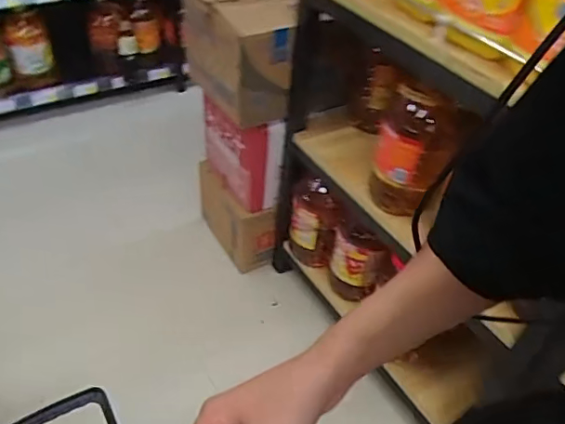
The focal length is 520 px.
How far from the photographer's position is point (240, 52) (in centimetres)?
109.5

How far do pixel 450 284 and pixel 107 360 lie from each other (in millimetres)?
1290

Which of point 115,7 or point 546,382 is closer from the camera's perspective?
point 546,382

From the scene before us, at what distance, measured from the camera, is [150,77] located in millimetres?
2121

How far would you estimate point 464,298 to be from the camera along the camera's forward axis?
39.4 cm

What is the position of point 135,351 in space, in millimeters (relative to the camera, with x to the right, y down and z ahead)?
(-409, 386, 1451)

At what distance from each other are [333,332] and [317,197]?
3.180ft

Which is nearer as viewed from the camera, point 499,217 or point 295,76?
point 499,217

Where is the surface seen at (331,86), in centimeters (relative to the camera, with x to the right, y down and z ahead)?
(12.3, -31.7, 131.4)

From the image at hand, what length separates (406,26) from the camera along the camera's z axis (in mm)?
875

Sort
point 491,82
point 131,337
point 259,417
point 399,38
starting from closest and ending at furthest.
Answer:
point 259,417 → point 491,82 → point 399,38 → point 131,337

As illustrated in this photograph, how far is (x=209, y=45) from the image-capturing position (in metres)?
1.189

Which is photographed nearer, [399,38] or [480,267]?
[480,267]

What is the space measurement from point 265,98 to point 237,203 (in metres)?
0.358

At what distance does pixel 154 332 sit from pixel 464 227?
4.087 ft

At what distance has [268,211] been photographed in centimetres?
150.8

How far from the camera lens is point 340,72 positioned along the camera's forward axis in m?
1.302

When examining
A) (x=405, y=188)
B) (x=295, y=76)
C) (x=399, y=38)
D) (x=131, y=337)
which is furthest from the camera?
(x=131, y=337)

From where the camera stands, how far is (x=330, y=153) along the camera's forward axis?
1303 millimetres

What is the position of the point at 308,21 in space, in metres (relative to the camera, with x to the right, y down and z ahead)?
(0.057, -0.410, 1.127)

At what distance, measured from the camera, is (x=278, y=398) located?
14.22 inches

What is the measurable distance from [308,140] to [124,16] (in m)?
1.115

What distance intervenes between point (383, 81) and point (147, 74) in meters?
1.208
